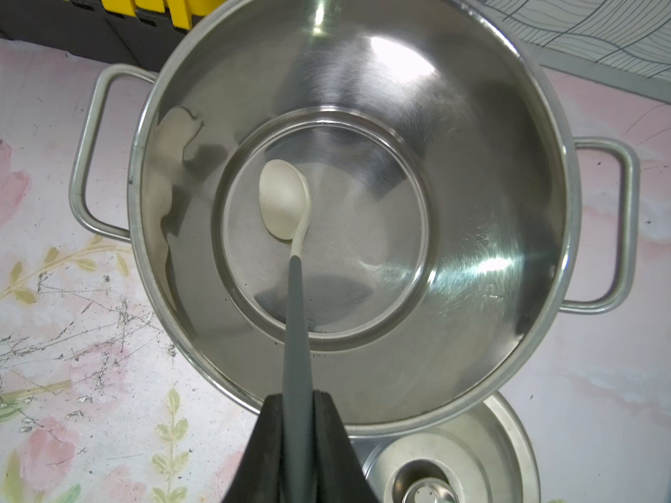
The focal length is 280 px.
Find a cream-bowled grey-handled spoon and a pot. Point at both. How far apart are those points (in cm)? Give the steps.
Cream-bowled grey-handled spoon: pixel (286, 203), depth: about 29.2 cm
Pot: pixel (398, 97), depth: about 26.9 cm
Offset in the image plane: about 14.0 cm
Depth offset = 29.2 - 26.9 = 2.3 cm
Distance = sqrt(offset in the image plane^2 + depth offset^2) = sqrt(14.0^2 + 2.3^2) = 14.2 cm
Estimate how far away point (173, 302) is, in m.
0.172
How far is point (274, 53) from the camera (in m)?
0.220
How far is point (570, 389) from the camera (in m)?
0.322
